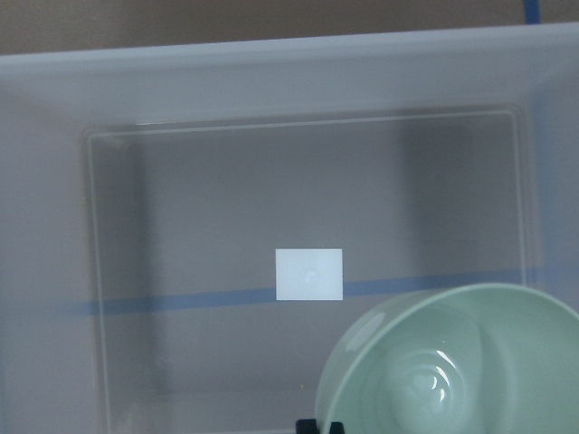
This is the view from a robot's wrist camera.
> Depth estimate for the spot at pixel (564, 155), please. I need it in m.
Around 0.282 metres.
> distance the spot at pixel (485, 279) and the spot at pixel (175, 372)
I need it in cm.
Around 21.9 centimetres.
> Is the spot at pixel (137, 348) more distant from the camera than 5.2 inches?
Yes.
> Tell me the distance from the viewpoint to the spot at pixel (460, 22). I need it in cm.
Around 28.1 centimetres.
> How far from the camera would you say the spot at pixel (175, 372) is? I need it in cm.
Around 28.6 centimetres.
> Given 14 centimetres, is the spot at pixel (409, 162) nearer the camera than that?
No.
